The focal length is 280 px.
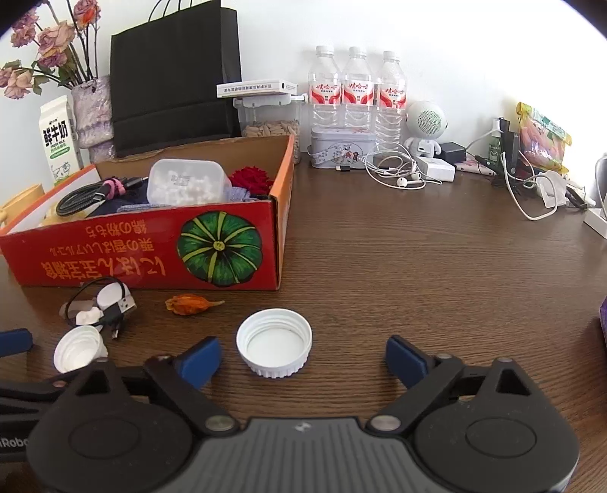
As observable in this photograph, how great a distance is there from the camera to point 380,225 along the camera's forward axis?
0.284 metres

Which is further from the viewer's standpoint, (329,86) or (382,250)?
(329,86)

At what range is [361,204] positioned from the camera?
326mm

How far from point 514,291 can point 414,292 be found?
0.102 metres

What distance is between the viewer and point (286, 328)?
0.158 m

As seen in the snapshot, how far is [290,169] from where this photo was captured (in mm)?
237

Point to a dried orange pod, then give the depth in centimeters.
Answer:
(188, 303), 17.8 centimeters

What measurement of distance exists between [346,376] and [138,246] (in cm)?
16.1

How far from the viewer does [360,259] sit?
233 mm

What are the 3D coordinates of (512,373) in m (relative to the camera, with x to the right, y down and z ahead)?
(0.067, 0.032, 0.068)

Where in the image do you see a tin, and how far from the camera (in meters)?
[342, 146], 0.418 meters

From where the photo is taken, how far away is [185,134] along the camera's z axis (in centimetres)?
42.9

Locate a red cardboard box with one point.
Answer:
[125, 258]

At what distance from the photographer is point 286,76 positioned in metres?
0.456

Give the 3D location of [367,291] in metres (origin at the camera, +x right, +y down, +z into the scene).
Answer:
(0.046, 0.012, 0.202)

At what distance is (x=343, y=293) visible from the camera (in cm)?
20.0

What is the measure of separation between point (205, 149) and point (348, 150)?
22.4 centimetres

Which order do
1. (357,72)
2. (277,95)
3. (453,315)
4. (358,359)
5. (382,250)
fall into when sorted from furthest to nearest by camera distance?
1. (357,72)
2. (277,95)
3. (382,250)
4. (453,315)
5. (358,359)

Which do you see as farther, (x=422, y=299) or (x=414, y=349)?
(x=422, y=299)

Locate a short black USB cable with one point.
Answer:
(120, 307)

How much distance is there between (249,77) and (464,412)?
605 mm

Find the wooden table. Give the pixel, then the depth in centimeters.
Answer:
(417, 266), 22.6 centimeters
